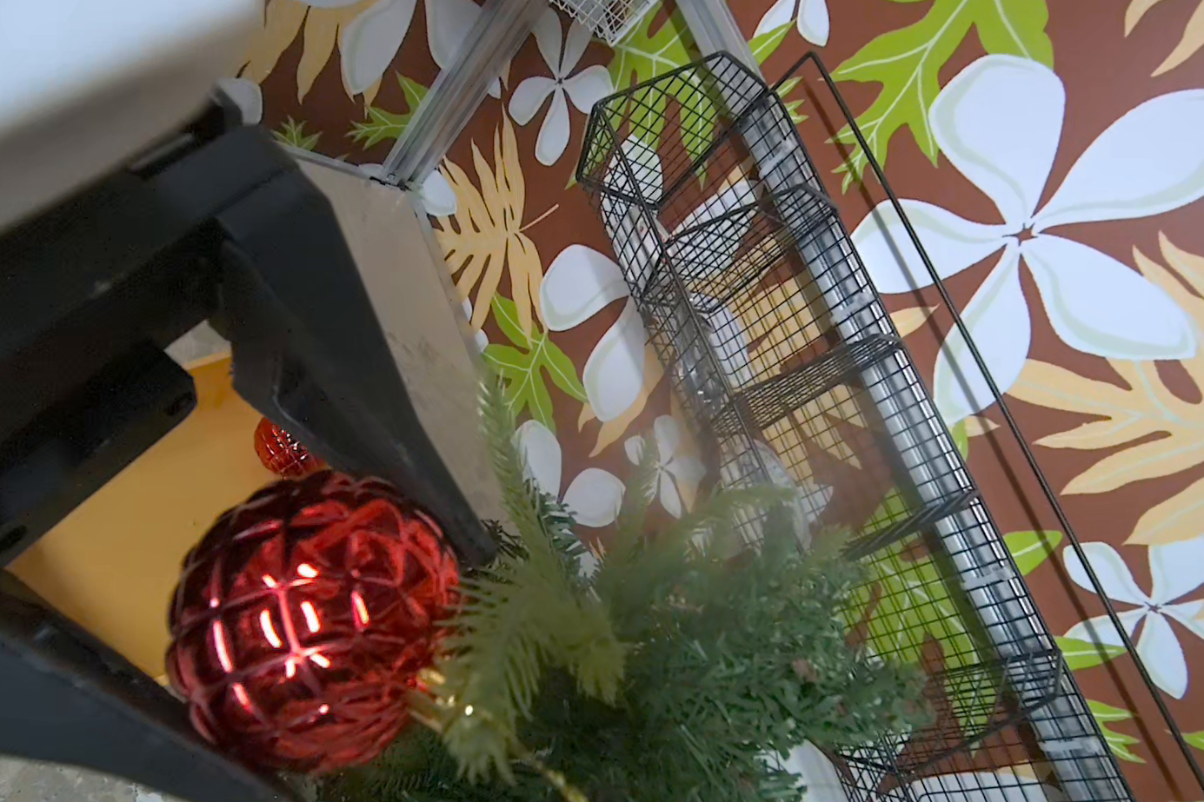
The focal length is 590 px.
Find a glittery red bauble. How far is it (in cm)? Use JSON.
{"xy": [315, 590], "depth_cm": 9.9}
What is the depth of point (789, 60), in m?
0.485
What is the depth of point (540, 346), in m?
0.695
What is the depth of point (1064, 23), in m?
0.377
